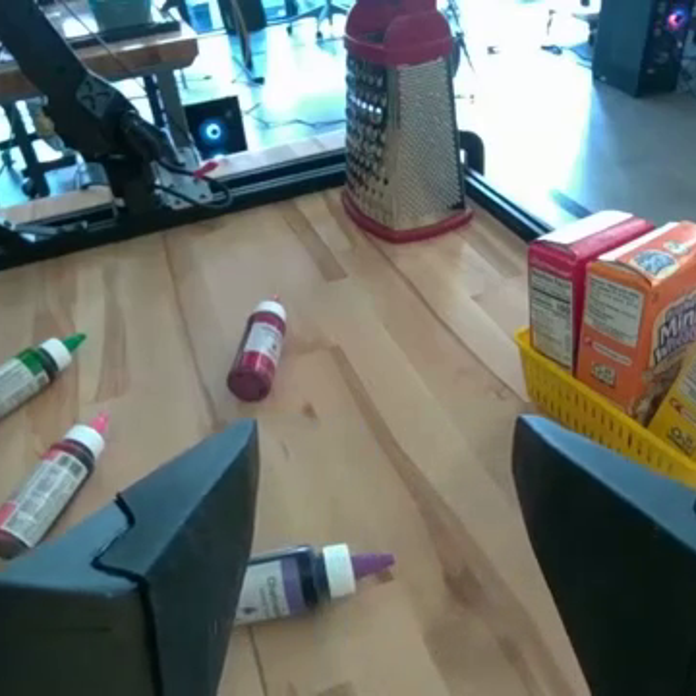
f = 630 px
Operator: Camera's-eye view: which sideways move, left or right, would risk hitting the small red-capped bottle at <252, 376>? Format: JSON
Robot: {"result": "left"}
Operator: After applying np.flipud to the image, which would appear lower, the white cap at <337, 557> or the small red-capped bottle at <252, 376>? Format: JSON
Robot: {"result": "the small red-capped bottle"}
